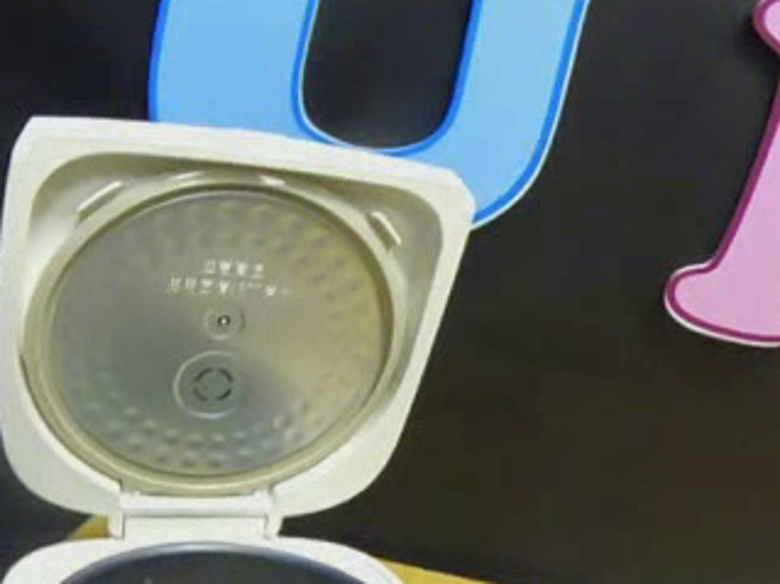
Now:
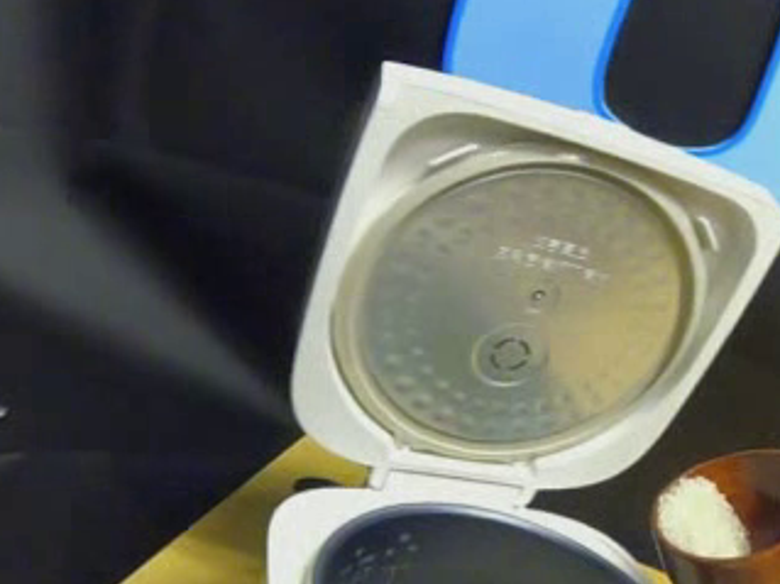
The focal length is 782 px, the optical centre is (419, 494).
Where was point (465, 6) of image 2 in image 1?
[163, 43]
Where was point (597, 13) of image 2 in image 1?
[286, 27]
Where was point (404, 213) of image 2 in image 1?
[68, 260]
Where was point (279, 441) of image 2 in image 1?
hidden
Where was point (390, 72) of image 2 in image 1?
[33, 126]
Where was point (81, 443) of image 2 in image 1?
out of view
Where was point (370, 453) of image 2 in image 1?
[99, 502]
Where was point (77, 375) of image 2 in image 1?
out of view
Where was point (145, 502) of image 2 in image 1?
out of view
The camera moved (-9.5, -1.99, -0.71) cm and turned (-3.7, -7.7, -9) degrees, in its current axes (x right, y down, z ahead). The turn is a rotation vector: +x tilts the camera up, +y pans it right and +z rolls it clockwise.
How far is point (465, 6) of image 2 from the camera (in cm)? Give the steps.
Same point in image 1: (163, 43)
Lens distortion: too large to triangulate
Estimated depth ≈ 44.7 cm
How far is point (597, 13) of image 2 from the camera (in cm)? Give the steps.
Same point in image 1: (286, 27)
Lens distortion: too large to triangulate
Estimated depth ≈ 42.8 cm
